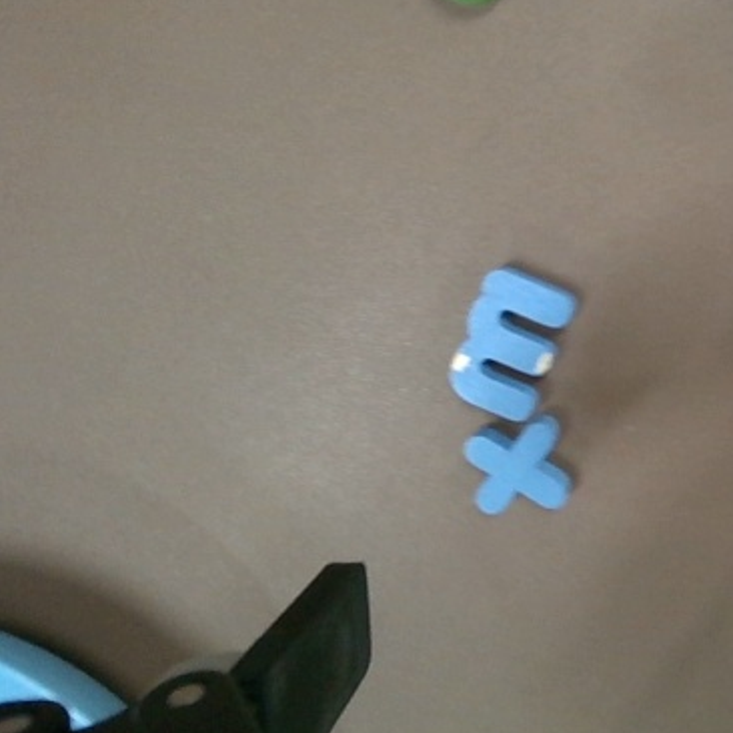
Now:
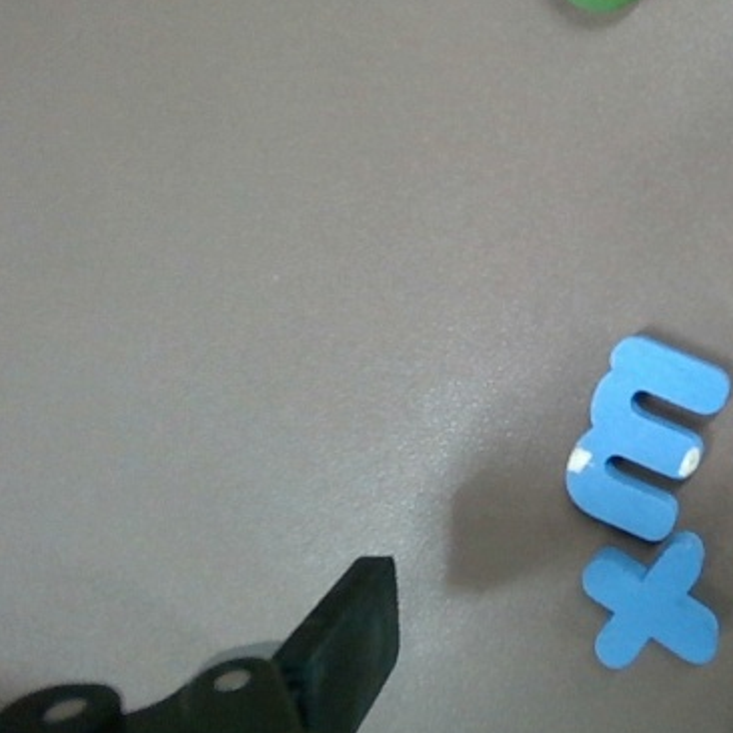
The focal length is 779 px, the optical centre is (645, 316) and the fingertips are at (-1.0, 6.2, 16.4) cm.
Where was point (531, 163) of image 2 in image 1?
[416, 128]
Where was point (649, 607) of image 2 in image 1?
[516, 470]
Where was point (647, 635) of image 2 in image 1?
[515, 490]
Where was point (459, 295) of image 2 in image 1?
[363, 234]
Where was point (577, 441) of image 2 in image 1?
[459, 348]
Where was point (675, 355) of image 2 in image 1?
[533, 283]
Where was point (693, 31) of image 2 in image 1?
[545, 24]
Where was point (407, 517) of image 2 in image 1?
[328, 408]
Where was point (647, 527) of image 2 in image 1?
[513, 411]
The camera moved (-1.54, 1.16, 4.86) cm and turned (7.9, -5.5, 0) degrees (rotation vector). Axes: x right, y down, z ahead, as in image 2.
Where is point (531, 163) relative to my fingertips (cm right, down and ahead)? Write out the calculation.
Same point in image 1: (416, 128)
Lens distortion: small
Without the rotation = (416, 128) rotated by (-7.9, 5.5, 0) degrees = (500, 242)
Shift in y = 242 - 163 = 79 px
Pixels from centre = 242 - 316 = -74 px
Depth = (focal length · move down - pixels from centre · move ahead) / shift = (779 · 1.16 - (-74) · 4.86) / 79 = (903.64 - (-359.64)) / 79 = 1263.28 / 79 = 16.0 cm
Right of the camera = (x - centre x) · depth / focal length = (531 - 645) · 16.0 / 779 = -2.3 cm
Down from the camera = (y - centre y) · depth / focal length = (163 - 316) · 16.0 / 779 = -3.1 cm
Offset = (right, down, depth) - fingertips = (-2.3, -3.1, 16.0) - (-1.0, 6.2, 16.4) = (-1.3, -9.3, -0.4) cm
If I closed now, would that point be between the fingertips? no
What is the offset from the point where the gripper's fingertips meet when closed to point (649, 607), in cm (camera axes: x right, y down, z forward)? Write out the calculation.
Same point in image 1: (516, 470)
Lens distortion: small
Without the rotation = (516, 470) rotated by (-7.9, 5.5, 0) degrees = (589, 583)
Shift in x = 589 - 649 = -60 px
Pixels from centre = 589 - 645 = -56 px
Depth = (focal length · move right - pixels from centre · move ahead) / shift = (779 · (-1.54) - (-56) · 4.86) / (-60) = (-1199.66 - (-272.16)) / (-60) = -927.5 / (-60) = 15.5 cm
Right of the camera = (x - centre x) · depth / focal length = (649 - 645) · 15.5 / 779 = 0.1 cm
Down from the camera = (y - centre y) · depth / focal length = (607 - 316) · 15.5 / 779 = 5.8 cm
Offset = (right, down, depth) - fingertips = (0.1, 5.8, 15.5) - (-1.0, 6.2, 16.4) = (1.1, -0.4, -0.9) cm
If I closed now, would that point be between the fingertips? yes
